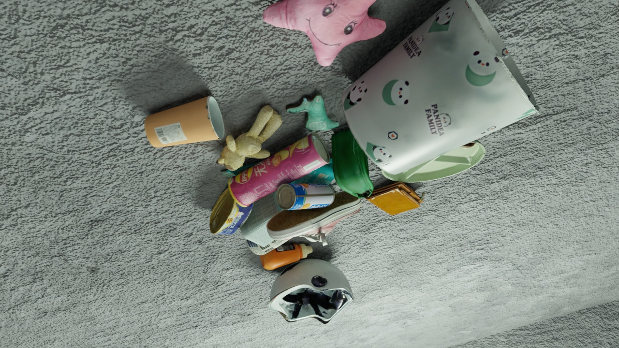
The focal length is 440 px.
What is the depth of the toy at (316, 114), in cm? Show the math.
Edges: (303, 98), (324, 131)
True span ≈ 7.5 cm
Span in pixels = √((324 - 303)² + (131 - 98)²) = 39 px
Distance from the camera = focal length × true span / span in pixels = 440 × 7.5 / 39 = 84.6 cm
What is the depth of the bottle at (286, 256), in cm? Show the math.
Edges: (261, 263), (310, 246)
True span ≈ 14.8 cm
Span in pixels = √((310 - 261)² + (263 - 246)²) = 52 px
Distance from the camera = focal length × true span / span in pixels = 440 × 14.8 / 52 = 125.2 cm
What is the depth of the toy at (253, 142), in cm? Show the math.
Edges: (219, 163), (279, 114)
True span ≈ 15.1 cm
Span in pixels = √((279 - 219)² + (163 - 114)²) = 77 px
Distance from the camera = focal length × true span / span in pixels = 440 × 15.1 / 77 = 86.3 cm
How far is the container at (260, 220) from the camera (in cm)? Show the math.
Edges: (276, 192), (249, 240)
True span ≈ 13.2 cm
Span in pixels = √((276 - 249)² + (240 - 192)²) = 55 px
Distance from the camera = focal length × true span / span in pixels = 440 × 13.2 / 55 = 105.6 cm
